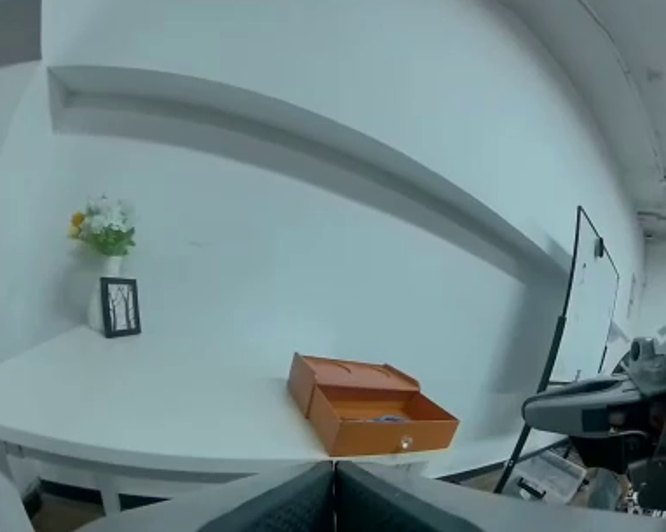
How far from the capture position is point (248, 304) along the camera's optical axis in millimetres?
663

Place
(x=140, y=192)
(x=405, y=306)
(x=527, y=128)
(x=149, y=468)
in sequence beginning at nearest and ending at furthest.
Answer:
1. (x=149, y=468)
2. (x=140, y=192)
3. (x=405, y=306)
4. (x=527, y=128)

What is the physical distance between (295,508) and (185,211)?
683 millimetres

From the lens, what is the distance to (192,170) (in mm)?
614

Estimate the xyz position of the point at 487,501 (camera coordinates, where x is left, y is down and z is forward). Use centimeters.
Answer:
(-4.7, 6.5, 5.0)

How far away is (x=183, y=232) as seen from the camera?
606 mm

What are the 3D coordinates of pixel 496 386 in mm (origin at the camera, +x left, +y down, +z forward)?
(-827, 559, 1090)

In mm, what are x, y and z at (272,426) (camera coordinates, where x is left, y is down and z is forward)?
(77, 198, 282)

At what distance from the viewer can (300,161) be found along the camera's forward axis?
716mm

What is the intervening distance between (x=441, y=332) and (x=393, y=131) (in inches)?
27.05

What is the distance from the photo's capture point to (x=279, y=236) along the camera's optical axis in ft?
2.284

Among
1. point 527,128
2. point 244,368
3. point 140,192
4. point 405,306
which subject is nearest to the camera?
point 244,368

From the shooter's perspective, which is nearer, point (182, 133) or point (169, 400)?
point (169, 400)

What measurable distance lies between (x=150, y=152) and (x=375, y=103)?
1.873 feet

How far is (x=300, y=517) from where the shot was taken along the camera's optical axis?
0.061 metres

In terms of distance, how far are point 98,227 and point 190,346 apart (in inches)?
12.57

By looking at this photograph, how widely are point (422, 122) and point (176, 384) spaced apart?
870mm

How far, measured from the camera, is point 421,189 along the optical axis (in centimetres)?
85.4

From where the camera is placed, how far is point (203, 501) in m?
0.053

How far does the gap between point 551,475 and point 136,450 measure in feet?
6.771

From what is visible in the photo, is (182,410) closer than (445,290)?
Yes

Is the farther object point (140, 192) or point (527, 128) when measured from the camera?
point (527, 128)

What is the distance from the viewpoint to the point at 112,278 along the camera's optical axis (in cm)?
47.6
